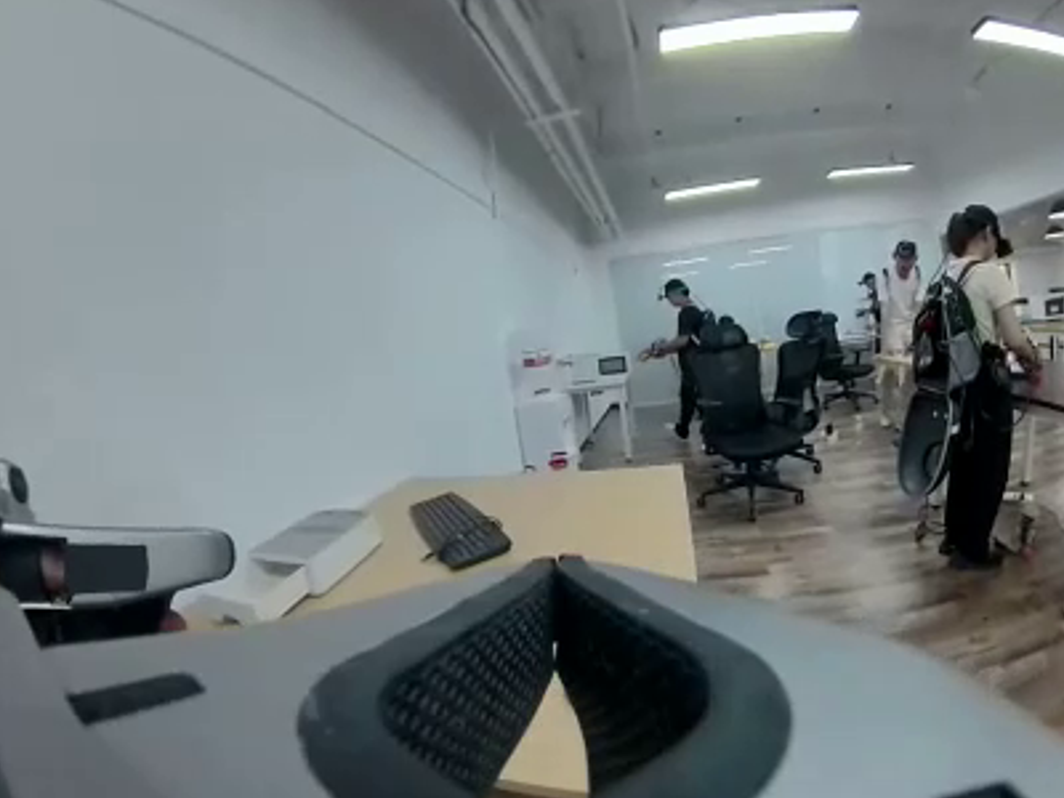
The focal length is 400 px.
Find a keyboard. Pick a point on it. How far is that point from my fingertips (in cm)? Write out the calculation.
Where the fingertips would meet: pixel (539, 551), depth ≈ 10.7 cm
Keyboard: pixel (461, 533), depth ≈ 86.1 cm
Forward = object depth - fingertip depth = 86.1 - 10.7 = 75.4 cm
Right of the fingertips ≈ -22.8 cm
Down from the fingertips ≈ 33.7 cm
Straight-line distance = √(forward² + right² + down²) = √(75.4² + (-22.8)² + 33.7²) = 85.7 cm
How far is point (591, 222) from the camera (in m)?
5.243
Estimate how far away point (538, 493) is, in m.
1.122
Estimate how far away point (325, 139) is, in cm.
114.3
